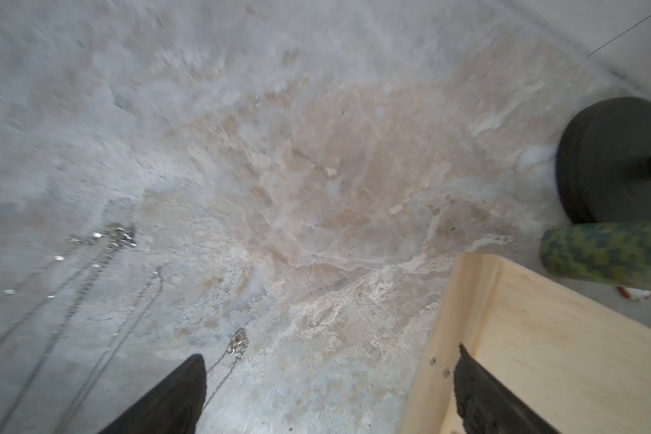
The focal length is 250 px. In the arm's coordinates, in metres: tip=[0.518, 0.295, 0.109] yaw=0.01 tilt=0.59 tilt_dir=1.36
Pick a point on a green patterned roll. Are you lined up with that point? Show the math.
Green patterned roll: at (574, 256)
Going straight down, the gripper lands at: (310, 313)
Error right in the image ≈ 0.185 m
Error up in the image ≈ 0.038 m
Image right, in the arm's axes = (cos(yaw), sin(yaw)) = (cos(0.01), sin(0.01)) = (1.000, 0.010)
Image up, in the arm's axes = (-sin(yaw), cos(yaw)) = (-0.010, 1.000)
Move = error right · image right + error up · image up = 0.185 · (1.000, 0.010) + 0.038 · (-0.010, 1.000) = (0.185, 0.040) m
New position = tip + move = (0.518, 0.295) + (0.185, 0.040) = (0.703, 0.335) m
Length of the move = √(0.185² + 0.040²) = 0.189 m
Lined up (within 0.02 m)? 0.189 ≥ 0.02, so no
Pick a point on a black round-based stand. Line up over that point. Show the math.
Black round-based stand: at (627, 164)
Going straight down, the gripper lands at: (310, 313)
Error right in the image ≈ 0.249 m
Error up in the image ≈ 0.107 m
Image right, in the arm's axes = (cos(yaw), sin(yaw)) = (cos(0.01), sin(0.01)) = (1.000, 0.010)
Image up, in the arm's axes = (-sin(yaw), cos(yaw)) = (-0.010, 1.000)
Move = error right · image right + error up · image up = 0.249 · (1.000, 0.010) + 0.107 · (-0.010, 1.000) = (0.248, 0.109) m
New position = tip + move = (0.518, 0.295) + (0.248, 0.109) = (0.766, 0.404) m
Length of the move = √(0.248² + 0.109²) = 0.271 m
Lined up to begin with (within 0.02 m)? 0.271 ≥ 0.02, so no
